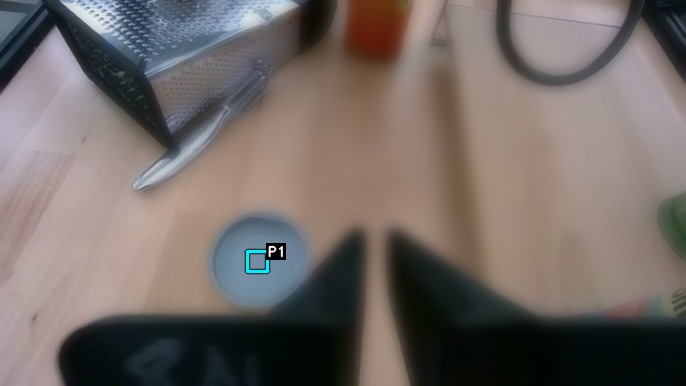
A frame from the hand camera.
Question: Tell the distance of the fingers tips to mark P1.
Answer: From the end effector fingertips to mark P1 it is 5.5 inches.

